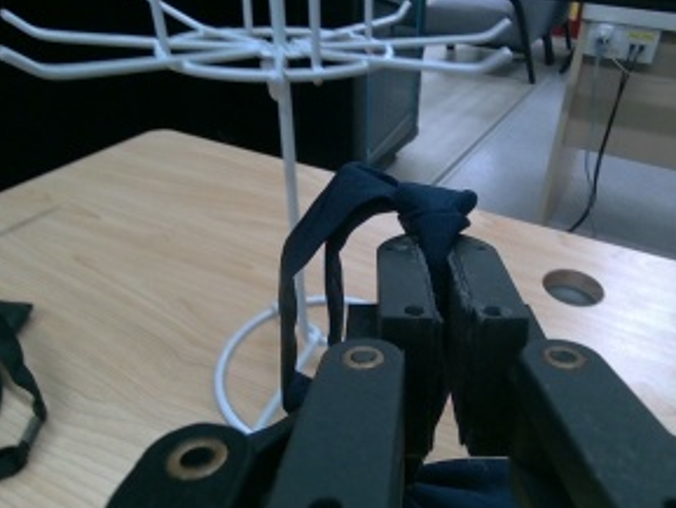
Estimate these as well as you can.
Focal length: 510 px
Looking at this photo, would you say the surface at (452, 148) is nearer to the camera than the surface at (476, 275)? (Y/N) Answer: N
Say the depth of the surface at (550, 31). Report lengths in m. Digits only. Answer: 3.209
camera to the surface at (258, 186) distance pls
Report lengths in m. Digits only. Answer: 0.554
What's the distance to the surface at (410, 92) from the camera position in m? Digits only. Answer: 1.965
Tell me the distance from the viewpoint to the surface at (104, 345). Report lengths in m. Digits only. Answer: 0.366
